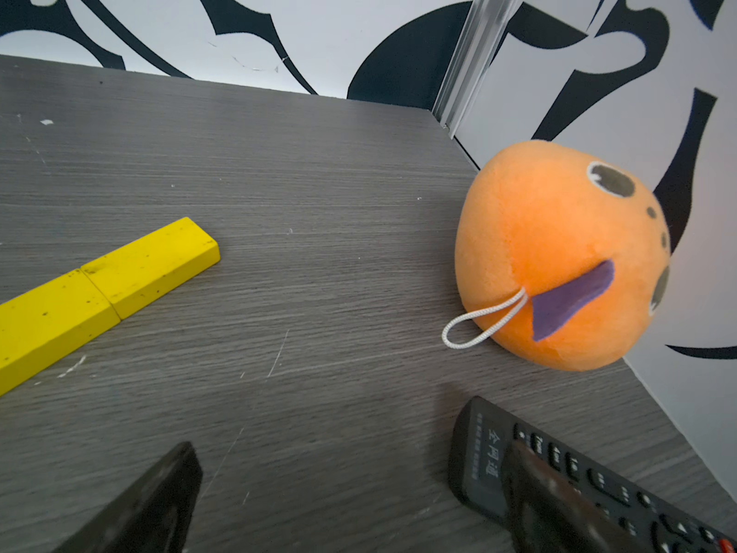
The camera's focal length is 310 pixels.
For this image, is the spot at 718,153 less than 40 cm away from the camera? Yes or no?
yes
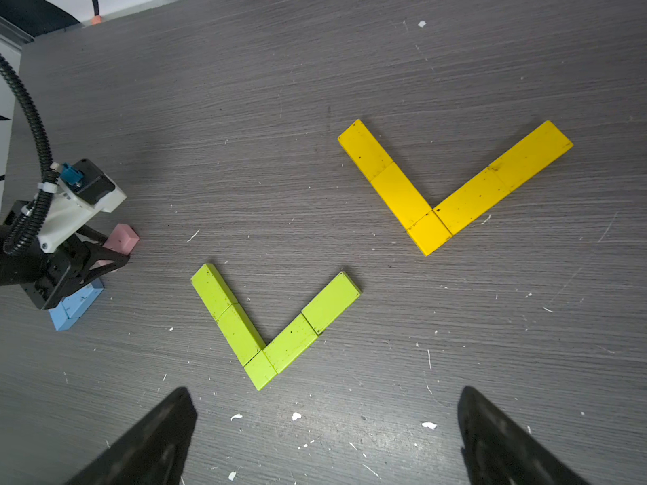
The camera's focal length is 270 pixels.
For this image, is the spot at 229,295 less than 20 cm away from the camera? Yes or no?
no
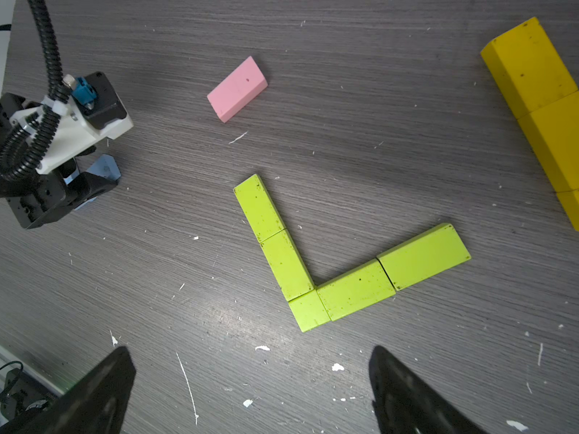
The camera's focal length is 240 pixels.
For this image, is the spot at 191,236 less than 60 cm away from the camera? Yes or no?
yes
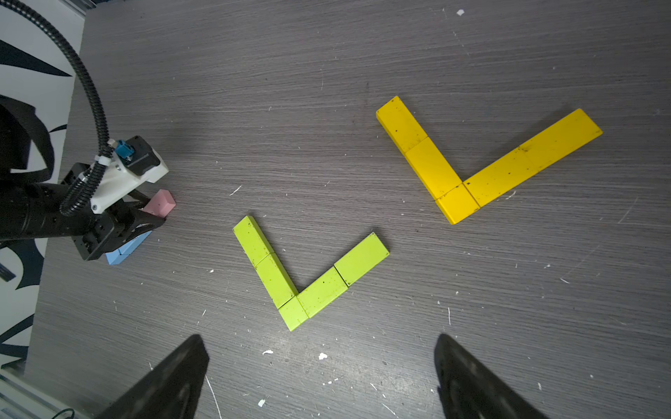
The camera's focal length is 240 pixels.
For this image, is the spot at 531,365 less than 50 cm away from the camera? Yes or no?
yes
